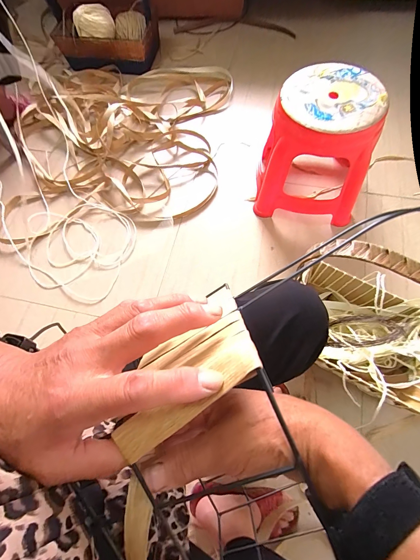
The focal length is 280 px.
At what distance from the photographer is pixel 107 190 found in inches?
40.80

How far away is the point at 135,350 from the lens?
0.564 ft

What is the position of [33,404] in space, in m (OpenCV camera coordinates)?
(-0.099, 0.069, 0.157)

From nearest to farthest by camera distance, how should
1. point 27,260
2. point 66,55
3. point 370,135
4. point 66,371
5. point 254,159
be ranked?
point 66,371, point 370,135, point 27,260, point 254,159, point 66,55

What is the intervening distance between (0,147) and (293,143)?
1.143m

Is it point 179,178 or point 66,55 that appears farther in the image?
point 66,55

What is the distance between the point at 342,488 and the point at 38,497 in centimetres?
17.2

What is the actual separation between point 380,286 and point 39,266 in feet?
3.339

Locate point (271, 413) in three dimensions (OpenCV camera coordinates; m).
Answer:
(0.042, 0.090, 0.190)

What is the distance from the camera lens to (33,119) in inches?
47.15

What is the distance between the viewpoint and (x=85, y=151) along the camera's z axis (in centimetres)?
111.3

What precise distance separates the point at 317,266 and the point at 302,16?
1508 millimetres

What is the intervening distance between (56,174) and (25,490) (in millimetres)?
1205

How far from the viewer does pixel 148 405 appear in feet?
0.476

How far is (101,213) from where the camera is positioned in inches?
39.37

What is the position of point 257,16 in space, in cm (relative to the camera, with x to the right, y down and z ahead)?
(24.9, -136.5, 145.8)

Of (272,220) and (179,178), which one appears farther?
(179,178)

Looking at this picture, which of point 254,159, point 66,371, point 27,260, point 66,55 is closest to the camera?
point 66,371

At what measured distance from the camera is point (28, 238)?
96.9cm

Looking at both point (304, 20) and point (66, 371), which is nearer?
point (66, 371)

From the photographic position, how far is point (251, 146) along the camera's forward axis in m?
1.070

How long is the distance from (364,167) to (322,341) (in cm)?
59.1

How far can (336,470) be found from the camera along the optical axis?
0.163 metres
